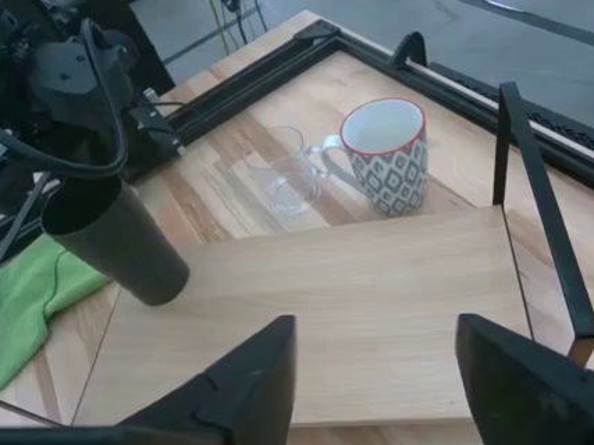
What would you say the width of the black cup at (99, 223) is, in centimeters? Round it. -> 7 cm
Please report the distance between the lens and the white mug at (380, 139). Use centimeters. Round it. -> 46 cm
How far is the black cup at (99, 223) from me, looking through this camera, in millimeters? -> 359 mm
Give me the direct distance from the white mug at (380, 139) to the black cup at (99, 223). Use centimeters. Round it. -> 27 cm
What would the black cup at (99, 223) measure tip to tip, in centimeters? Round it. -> 14 cm
